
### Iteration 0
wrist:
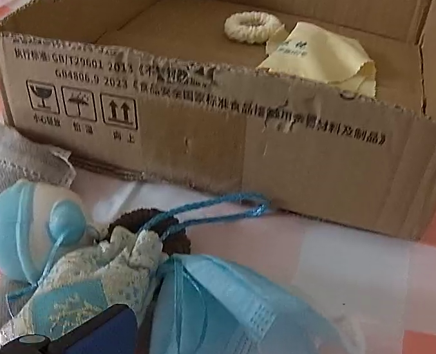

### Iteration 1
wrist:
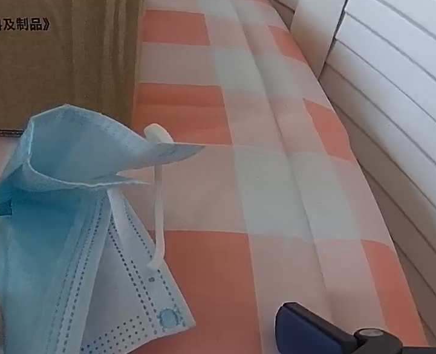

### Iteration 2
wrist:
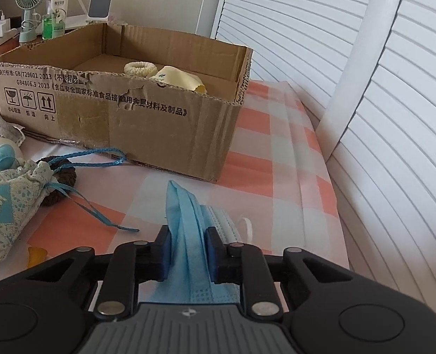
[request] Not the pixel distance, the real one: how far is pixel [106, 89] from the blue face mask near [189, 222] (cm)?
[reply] The actual distance between pixel [106, 89] and the blue face mask near [189, 222] is close to 11.9 centimetres.
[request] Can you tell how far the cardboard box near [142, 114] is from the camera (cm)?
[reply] The cardboard box near [142, 114] lies at roughly 18.6 centimetres from the camera.
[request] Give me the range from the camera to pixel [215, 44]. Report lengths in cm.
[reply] The range from the camera to pixel [215, 44] is 36.8 centimetres.
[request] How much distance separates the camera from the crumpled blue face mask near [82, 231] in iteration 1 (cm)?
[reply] The scene depth at the crumpled blue face mask near [82, 231] in iteration 1 is 12.7 centimetres.
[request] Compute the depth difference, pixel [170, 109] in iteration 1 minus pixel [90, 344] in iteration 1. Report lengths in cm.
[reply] Subtracting the depth of pixel [90, 344] in iteration 1 from that of pixel [170, 109] in iteration 1 gives 11.8 centimetres.
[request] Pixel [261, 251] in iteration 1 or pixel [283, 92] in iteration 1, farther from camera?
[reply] Of pixel [261, 251] in iteration 1 and pixel [283, 92] in iteration 1, the one farther from the camera is pixel [283, 92] in iteration 1.
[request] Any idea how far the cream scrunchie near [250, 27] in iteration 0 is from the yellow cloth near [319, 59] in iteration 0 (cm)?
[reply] The direct distance between the cream scrunchie near [250, 27] in iteration 0 and the yellow cloth near [319, 59] in iteration 0 works out to 6.8 centimetres.
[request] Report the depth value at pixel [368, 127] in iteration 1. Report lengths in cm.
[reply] The z-distance from the camera to pixel [368, 127] in iteration 1 is 34.7 centimetres.
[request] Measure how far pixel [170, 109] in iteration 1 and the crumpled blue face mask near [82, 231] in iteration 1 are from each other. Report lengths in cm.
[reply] Measured point to point, pixel [170, 109] in iteration 1 and the crumpled blue face mask near [82, 231] in iteration 1 are 12.8 centimetres apart.
